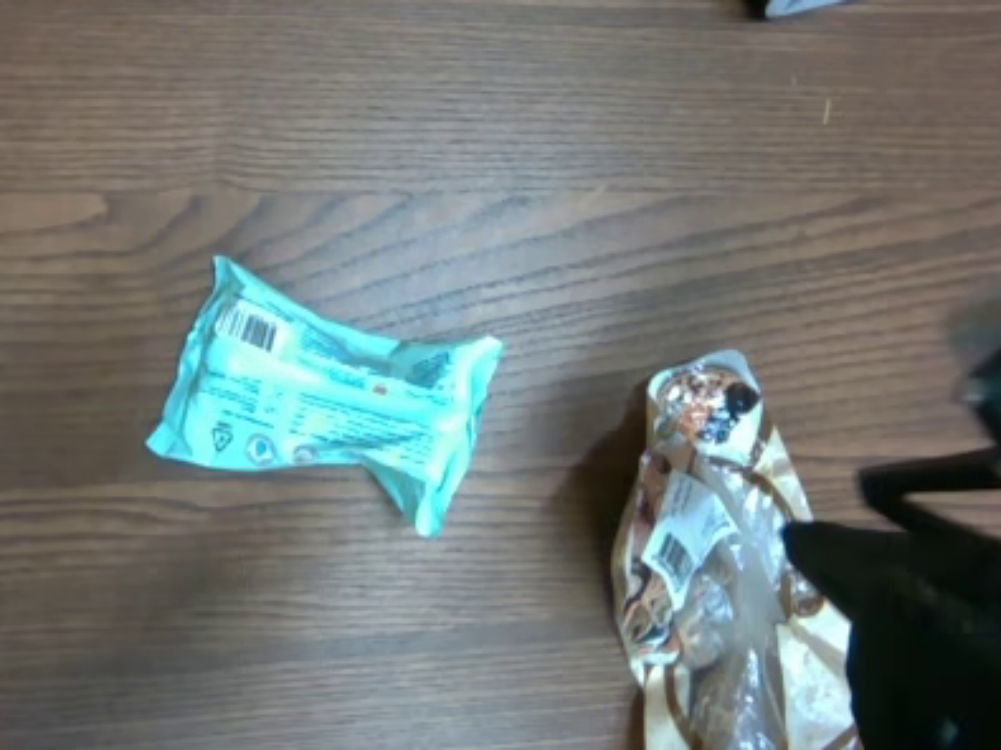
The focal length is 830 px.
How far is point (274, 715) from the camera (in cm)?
34.7
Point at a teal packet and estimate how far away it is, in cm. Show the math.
Location: (302, 391)
Edges: (183, 353), (474, 441)
Apparent size = √((474 − 183)² + (441 − 353)²) = 304 px
Actual size ≈ 12.6 cm
Depth = focal length × actual size / apparent size = 830 × 12.6 / 304 = 34.4 cm
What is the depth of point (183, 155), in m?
0.358
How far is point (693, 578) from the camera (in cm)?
34.9
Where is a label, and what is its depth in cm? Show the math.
Location: (695, 523)
Edges: (653, 569), (713, 493)
Apparent size = √((713 − 653)² + (569 − 493)²) = 97 px
Actual size ≈ 4.1 cm
Depth = focal length × actual size / apparent size = 830 × 4.1 / 97 = 35.1 cm
